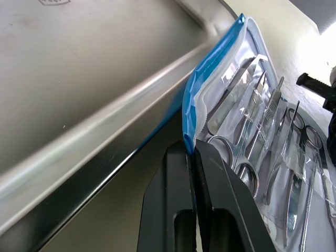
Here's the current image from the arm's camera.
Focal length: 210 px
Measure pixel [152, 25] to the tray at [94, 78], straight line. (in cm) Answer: Roughly 9.0 centimetres.
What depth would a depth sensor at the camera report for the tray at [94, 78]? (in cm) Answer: Roughly 12.9 centimetres.
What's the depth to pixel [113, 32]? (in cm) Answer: Roughly 15.8 centimetres.
